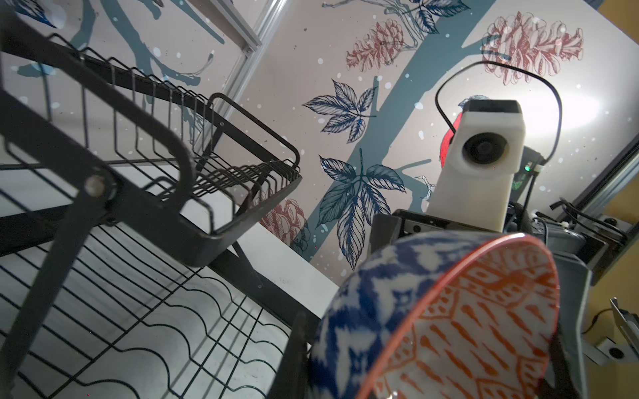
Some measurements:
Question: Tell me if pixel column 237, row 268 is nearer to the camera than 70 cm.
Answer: yep

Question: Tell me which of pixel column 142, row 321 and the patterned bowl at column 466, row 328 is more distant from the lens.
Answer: pixel column 142, row 321

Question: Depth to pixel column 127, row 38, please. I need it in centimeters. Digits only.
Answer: 42.4

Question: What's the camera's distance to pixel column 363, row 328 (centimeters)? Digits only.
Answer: 6.0

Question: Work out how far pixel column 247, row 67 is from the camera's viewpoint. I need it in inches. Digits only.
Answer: 27.7

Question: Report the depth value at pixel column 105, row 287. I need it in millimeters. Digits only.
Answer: 273

